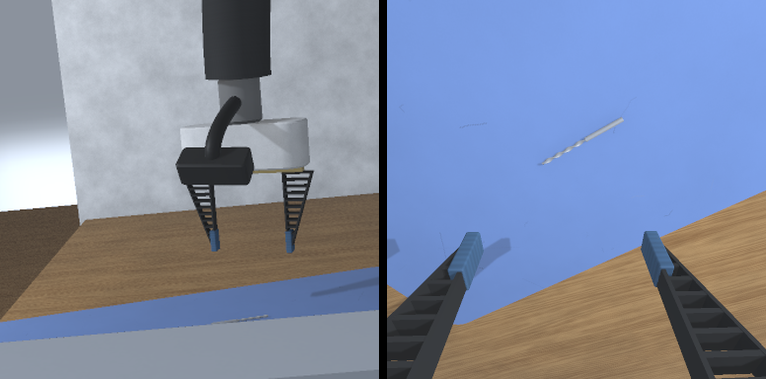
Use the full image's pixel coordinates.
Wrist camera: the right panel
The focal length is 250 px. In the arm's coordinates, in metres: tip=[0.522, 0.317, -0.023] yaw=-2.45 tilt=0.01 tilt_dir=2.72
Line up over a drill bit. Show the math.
Drill bit: pixel (586, 139)
Spot straight below the gripper: (563, 173)
Error right in the picture ≈ 0.015 m
Error up in the picture ≈ 0.026 m
Picture right, in the arm's axes = (cos(yaw), sin(yaw)) = (cos(-2.45), sin(-2.45)) = (-0.770, -0.638)
Picture up, in the arm's axes = (-sin(yaw), cos(yaw)) = (0.638, -0.770)
Move = error right × picture right + error up × picture up = 0.015 × (-0.770, -0.638) + 0.026 × (0.638, -0.770) = (0.005, -0.030) m
Goal = tip + move = (0.522, 0.317) + (0.005, -0.030) = (0.527, 0.287) m
Length of the move = √(0.005² + (-0.030)²) = 0.030 m
Lined up already (within 0.02 m)? 0.030 ≥ 0.02, so no
